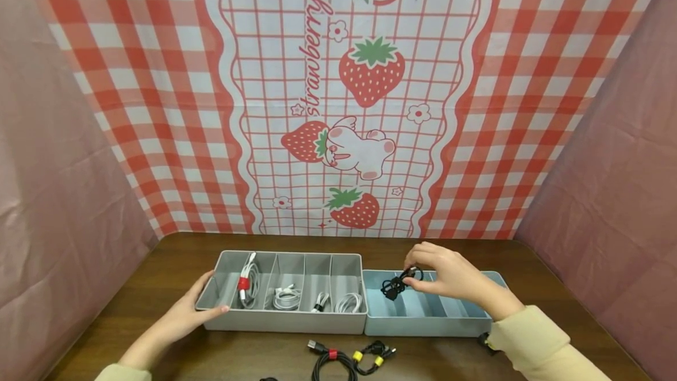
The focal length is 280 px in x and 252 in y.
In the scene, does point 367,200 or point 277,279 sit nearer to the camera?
point 277,279

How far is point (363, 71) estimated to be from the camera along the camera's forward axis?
52.9 centimetres

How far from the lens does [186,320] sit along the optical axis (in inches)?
17.08

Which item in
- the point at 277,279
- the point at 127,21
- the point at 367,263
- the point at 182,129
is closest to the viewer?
the point at 127,21

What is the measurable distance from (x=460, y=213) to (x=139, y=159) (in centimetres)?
78.7

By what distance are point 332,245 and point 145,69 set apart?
0.601m

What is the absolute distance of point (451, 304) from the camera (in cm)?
59.9

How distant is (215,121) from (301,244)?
0.415m

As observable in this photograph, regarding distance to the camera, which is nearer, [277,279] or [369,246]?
[277,279]

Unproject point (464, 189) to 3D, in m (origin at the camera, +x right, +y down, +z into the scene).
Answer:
(0.304, -0.003, 0.696)

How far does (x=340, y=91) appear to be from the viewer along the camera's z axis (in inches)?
21.51

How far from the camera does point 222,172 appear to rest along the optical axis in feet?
2.079

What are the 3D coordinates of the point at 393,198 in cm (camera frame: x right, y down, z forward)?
(13.8, 2.3, 71.6)

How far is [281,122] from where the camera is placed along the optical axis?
0.563 m

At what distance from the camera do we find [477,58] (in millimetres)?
515

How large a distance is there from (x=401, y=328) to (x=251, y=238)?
0.472 m

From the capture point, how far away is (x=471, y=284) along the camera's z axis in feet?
1.343

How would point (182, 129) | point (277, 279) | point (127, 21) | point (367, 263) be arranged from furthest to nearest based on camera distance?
point (367, 263), point (277, 279), point (182, 129), point (127, 21)

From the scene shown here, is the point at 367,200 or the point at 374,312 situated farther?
the point at 367,200

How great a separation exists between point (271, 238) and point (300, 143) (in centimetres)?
34.8

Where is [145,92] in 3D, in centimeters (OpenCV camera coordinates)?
(-37.4, -21.1, 51.9)

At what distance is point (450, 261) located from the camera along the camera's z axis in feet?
1.414

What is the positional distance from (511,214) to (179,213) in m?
0.880
